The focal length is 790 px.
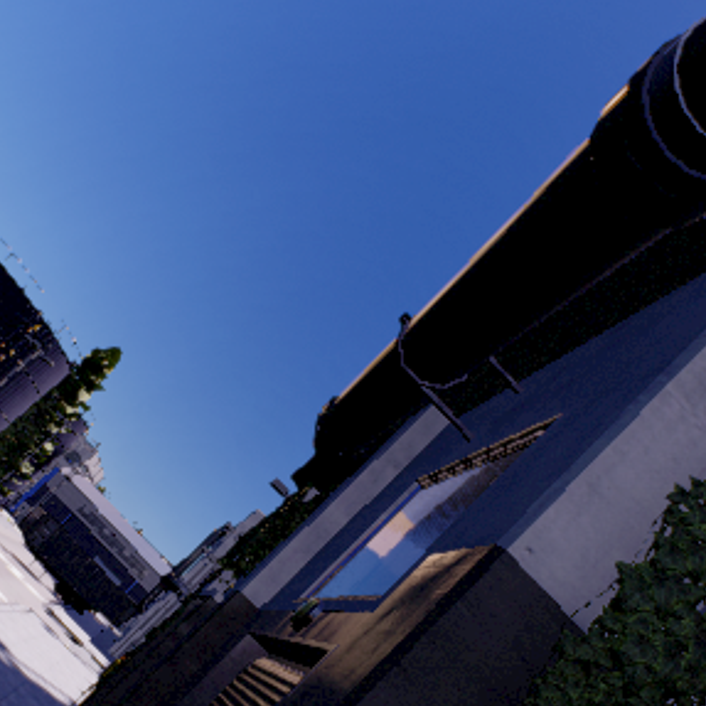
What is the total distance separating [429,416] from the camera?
14952mm

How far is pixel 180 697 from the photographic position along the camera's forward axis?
11071mm

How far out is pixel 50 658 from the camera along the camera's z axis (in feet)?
82.4

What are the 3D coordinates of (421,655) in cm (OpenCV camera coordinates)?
(32, 145, 363)

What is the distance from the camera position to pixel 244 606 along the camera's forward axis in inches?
509

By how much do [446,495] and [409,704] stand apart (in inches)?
250

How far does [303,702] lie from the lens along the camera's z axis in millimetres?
3949

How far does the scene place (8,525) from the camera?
71764 millimetres

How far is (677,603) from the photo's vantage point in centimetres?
384

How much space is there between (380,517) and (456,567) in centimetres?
753

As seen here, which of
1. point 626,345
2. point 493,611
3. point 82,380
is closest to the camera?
point 493,611

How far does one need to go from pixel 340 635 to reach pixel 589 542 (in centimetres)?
360

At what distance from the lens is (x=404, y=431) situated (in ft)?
48.4

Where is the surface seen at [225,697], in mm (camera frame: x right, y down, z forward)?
(-1738, 4744, 9993)

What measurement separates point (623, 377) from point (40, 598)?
43.8 meters

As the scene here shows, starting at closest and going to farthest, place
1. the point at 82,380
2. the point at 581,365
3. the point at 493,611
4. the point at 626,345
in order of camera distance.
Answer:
the point at 493,611
the point at 626,345
the point at 581,365
the point at 82,380

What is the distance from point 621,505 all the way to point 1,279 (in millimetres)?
52026

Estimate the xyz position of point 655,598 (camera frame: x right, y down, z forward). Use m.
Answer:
(1.40, 1.19, 3.82)

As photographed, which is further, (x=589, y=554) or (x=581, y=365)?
(x=581, y=365)

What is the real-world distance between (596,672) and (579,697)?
0.14 meters

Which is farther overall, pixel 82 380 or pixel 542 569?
pixel 82 380

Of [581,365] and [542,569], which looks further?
[581,365]

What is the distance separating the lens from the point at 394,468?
14.5 meters
